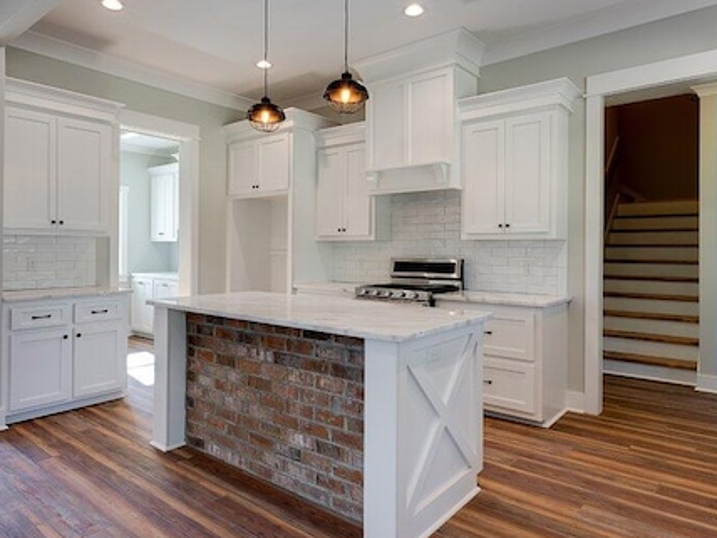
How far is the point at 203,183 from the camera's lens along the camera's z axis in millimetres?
5486

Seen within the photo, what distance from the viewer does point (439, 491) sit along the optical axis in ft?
8.09

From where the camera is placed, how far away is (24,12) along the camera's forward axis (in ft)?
9.81

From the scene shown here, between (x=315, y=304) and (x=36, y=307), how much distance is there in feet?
7.33

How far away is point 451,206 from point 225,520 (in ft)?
10.6

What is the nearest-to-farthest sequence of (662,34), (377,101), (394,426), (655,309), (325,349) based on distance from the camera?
1. (394,426)
2. (325,349)
3. (662,34)
4. (377,101)
5. (655,309)

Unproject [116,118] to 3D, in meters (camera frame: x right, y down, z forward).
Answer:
(-2.14, -1.33, 4.48)

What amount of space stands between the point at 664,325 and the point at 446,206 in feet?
8.49

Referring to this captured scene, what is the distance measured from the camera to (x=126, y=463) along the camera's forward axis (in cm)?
304

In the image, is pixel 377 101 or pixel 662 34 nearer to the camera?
pixel 662 34

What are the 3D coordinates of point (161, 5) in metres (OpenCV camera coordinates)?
(-1.41, -1.88, 3.60)

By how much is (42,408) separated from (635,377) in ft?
17.1

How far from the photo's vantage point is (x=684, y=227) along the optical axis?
20.4ft

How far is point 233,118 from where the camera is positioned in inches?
229

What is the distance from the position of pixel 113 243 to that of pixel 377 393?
348 cm

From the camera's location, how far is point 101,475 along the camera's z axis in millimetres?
2887

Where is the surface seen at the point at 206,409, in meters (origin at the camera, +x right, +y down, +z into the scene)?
(-0.93, 0.86, 3.20)

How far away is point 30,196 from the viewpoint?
3932 millimetres

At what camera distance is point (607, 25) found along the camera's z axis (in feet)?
12.6

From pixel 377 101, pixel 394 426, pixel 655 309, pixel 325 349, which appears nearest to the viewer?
pixel 394 426

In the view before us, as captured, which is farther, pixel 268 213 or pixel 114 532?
pixel 268 213

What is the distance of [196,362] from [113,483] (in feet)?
2.60

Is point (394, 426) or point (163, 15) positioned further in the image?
point (163, 15)
